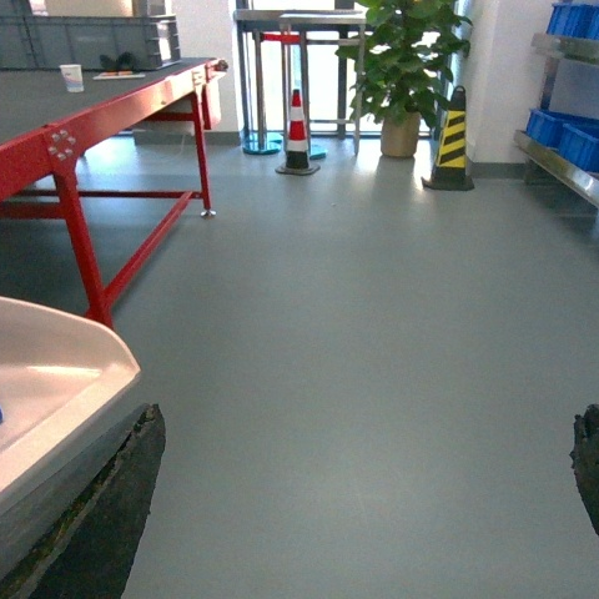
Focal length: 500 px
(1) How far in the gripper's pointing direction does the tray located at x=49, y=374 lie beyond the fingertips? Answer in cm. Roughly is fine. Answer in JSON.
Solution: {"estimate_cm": 16}
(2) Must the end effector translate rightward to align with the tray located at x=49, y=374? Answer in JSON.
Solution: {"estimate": false}
